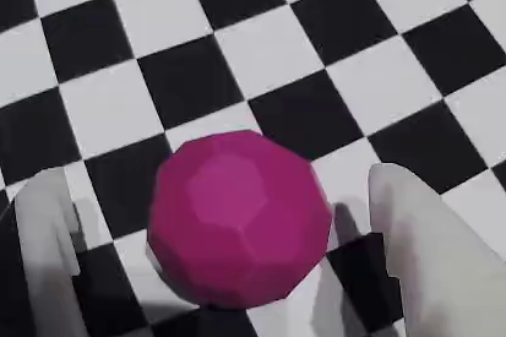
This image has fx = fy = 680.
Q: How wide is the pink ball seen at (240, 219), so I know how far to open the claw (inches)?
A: 1.3 in.
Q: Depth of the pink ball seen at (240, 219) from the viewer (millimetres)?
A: 106 mm.
